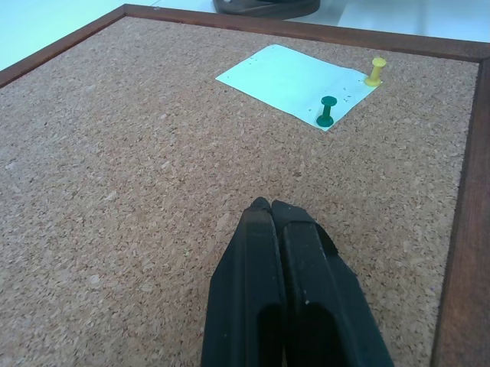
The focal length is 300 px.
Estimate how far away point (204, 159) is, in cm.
12.8
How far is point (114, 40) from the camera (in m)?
0.219
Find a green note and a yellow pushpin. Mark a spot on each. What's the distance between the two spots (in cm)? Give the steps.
Green note: pixel (295, 74), depth ≈ 16.3 cm
Yellow pushpin: pixel (374, 71), depth ≈ 14.5 cm
Difference across the image ≈ 3.6 cm
Depth difference = 16.3 − 14.5 = 1.8 cm
Distance = √(difference across the image² + depth difference²) = √(3.6² + 1.8²) = 4.0 cm
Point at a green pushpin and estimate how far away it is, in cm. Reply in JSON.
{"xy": [328, 112], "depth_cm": 13.1}
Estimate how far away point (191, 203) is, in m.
0.113
